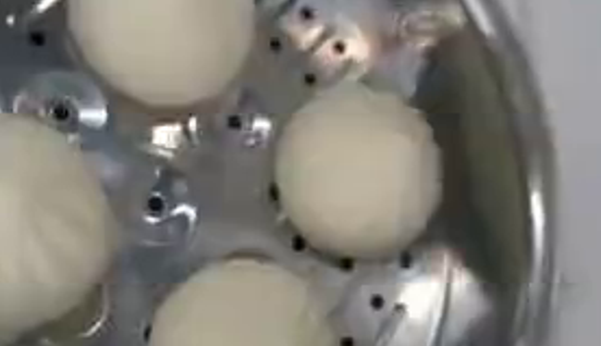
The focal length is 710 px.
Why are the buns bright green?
They aren't; they're off-white.
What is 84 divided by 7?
It's 12.
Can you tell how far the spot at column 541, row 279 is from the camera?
26.8 cm
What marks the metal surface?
It is dotted with small, dark round holes.
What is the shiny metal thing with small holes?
It looks like a round steel steamer tray.
